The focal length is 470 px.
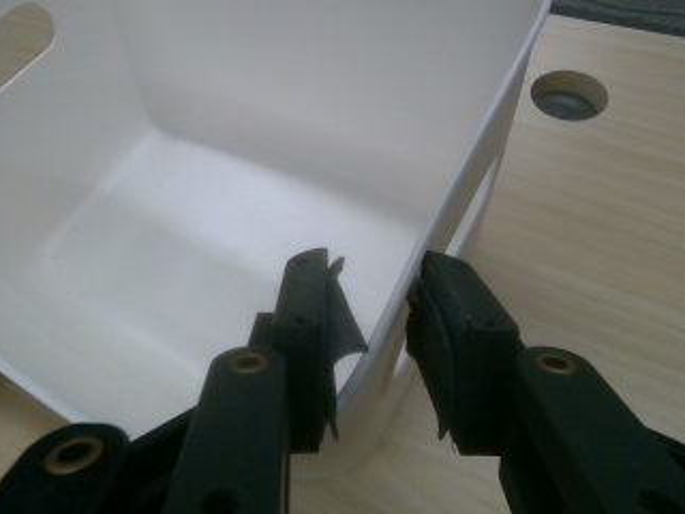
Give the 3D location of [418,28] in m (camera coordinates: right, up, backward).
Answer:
(0.035, 0.105, -0.214)

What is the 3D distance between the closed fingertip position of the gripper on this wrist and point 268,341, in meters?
0.041

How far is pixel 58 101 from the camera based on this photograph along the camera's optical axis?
0.268 meters

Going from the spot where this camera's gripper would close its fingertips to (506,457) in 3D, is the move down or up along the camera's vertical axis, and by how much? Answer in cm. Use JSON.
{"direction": "down", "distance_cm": 2.5}

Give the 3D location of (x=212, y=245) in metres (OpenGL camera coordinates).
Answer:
(-0.078, 0.007, -0.277)

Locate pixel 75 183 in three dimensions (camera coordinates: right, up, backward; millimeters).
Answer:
(-171, 47, -292)

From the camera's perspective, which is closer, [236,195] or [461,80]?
[461,80]

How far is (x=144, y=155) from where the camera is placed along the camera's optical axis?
0.316m

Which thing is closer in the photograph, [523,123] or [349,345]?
[349,345]

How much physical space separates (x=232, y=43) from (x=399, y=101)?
0.340ft

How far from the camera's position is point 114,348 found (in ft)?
0.812

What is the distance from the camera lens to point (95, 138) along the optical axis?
0.293 metres

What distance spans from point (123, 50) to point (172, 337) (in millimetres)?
182

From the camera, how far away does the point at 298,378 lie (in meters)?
0.075

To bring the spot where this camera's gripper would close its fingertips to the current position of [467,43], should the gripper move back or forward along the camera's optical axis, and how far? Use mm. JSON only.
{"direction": "forward", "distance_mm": 97}

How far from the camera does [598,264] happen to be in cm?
25.4

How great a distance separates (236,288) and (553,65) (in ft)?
0.881

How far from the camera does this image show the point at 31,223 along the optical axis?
0.907 ft

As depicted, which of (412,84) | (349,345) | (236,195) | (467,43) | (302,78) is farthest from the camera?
(236,195)

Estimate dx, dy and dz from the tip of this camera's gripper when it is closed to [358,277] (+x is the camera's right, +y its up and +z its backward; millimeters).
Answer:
(3, -5, -145)

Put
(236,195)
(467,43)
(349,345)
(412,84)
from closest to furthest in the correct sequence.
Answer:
(349,345) → (467,43) → (412,84) → (236,195)

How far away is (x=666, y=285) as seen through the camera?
0.245m

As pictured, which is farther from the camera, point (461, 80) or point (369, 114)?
point (369, 114)

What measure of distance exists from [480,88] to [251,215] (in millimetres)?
147

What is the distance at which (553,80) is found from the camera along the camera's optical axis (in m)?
0.332

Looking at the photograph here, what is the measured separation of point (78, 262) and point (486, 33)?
0.260 metres

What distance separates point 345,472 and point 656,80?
1.046ft
